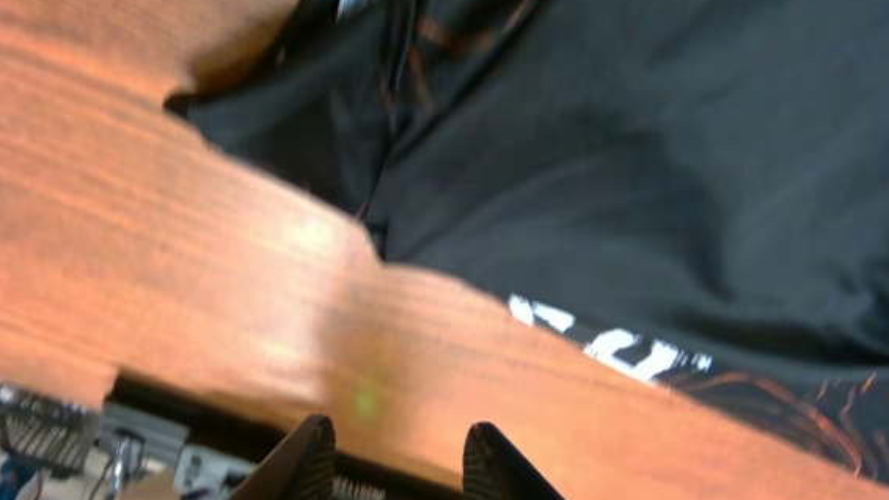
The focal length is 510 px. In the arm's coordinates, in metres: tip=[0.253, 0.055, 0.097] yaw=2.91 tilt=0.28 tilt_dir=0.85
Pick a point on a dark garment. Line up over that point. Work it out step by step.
Dark garment: at (605, 142)
Spot straight below the gripper: (441, 159)
Error right in the image ≈ 0.053 m
Error up in the image ≈ 0.010 m
Image right, in the arm's axes = (cos(yaw), sin(yaw)) = (cos(2.91), sin(2.91)) = (-0.973, 0.230)
Image up, in the arm's axes = (-sin(yaw), cos(yaw)) = (-0.230, -0.973)
Move = error right · image right + error up · image up = 0.053 · (-0.973, 0.230) + 0.010 · (-0.230, -0.973) = (-0.054, 0.002) m
Target = tip + move = (0.253, 0.055) + (-0.054, 0.002) = (0.199, 0.057) m
Length of the move = √((-0.054)² + 0.002²) = 0.054 m
Lined up before moving (within 0.02 m)? 0.054 ≥ 0.02, so no
